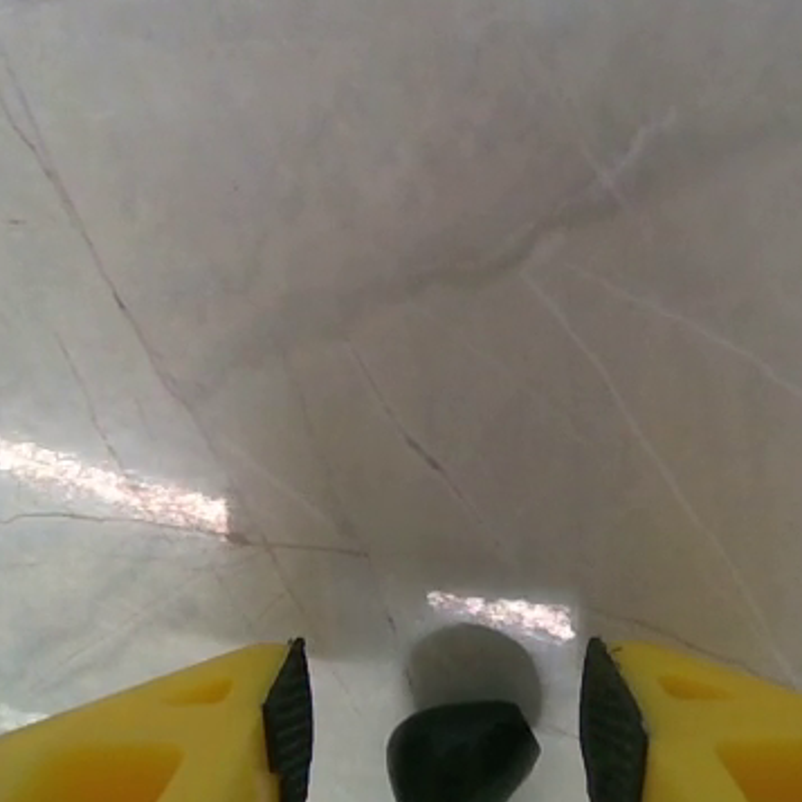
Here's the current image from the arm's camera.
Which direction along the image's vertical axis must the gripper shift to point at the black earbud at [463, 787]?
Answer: That's a move down.
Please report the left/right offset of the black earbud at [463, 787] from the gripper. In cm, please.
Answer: Roughly 0.2 cm right for the black earbud at [463, 787].
